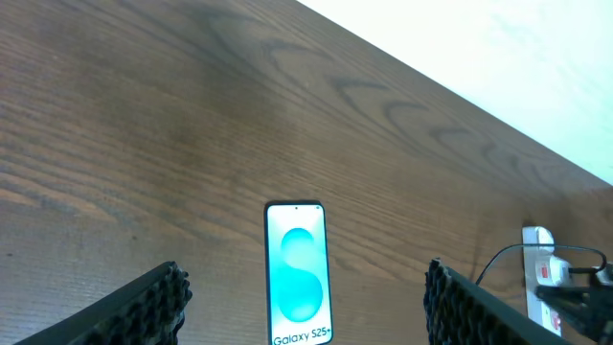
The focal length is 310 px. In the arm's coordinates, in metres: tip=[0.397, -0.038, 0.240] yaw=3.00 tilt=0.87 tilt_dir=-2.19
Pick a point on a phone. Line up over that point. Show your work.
Phone: at (294, 218)
Where the gripper would land: (185, 269)
Offset right in the image ~ 0.110 m
Offset up in the image ~ 0.057 m
Image right, in the arm's axes = (cos(yaw), sin(yaw)) = (cos(3.00), sin(3.00)) = (-0.990, 0.141)
Image up, in the arm's axes = (-sin(yaw), cos(yaw)) = (-0.141, -0.990)
Move = offset right * image right + offset up * image up = 0.110 * (-0.990, 0.141) + 0.057 * (-0.141, -0.990) = (-0.117, -0.041) m
Goal = tip + move = (0.397, -0.038) + (-0.117, -0.041) = (0.280, -0.079) m
Distance to move = sqrt((-0.117)**2 + (-0.041)**2) = 0.124 m
Already lined up (within 0.02 m)? 0.124 >= 0.02, so no
